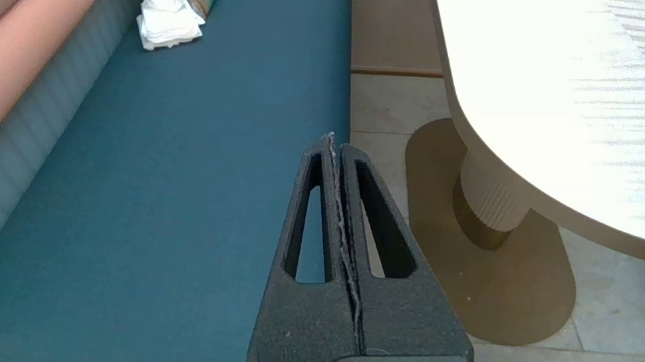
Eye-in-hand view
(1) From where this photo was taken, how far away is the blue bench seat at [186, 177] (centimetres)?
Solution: 67.8
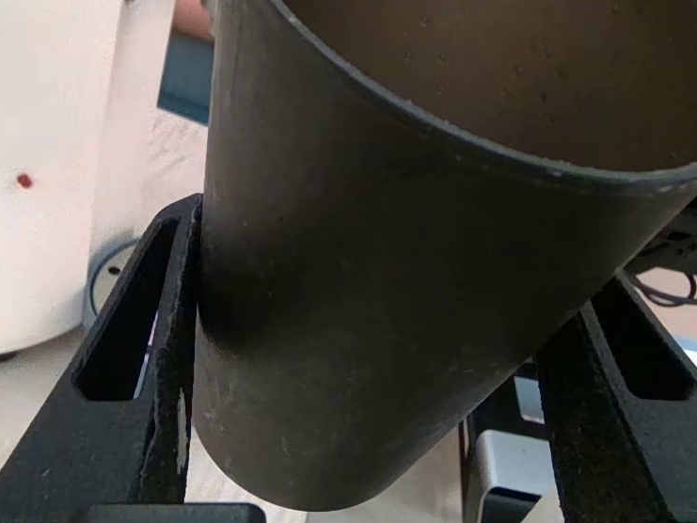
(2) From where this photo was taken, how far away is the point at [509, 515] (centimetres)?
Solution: 46.3
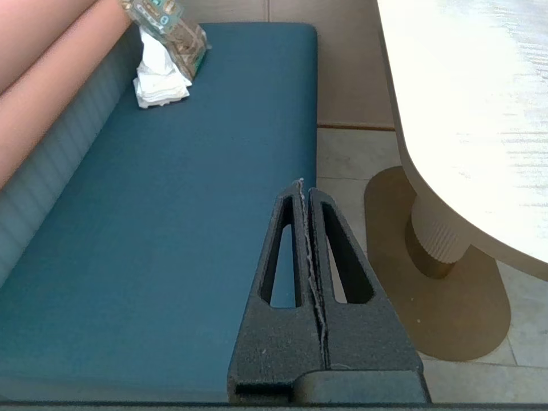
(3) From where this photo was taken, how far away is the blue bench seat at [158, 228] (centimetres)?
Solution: 67.4
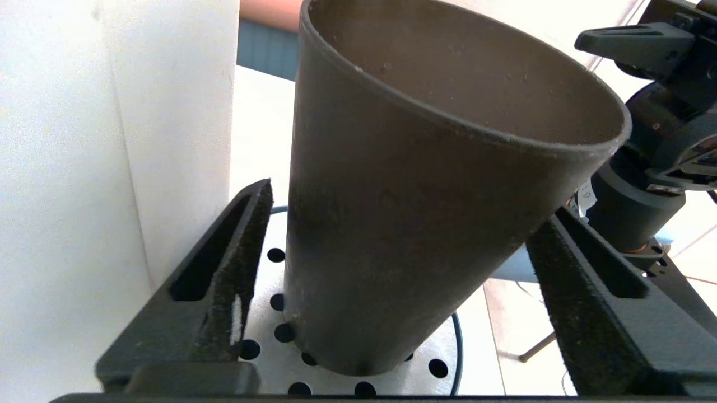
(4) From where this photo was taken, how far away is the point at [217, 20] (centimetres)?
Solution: 11.8
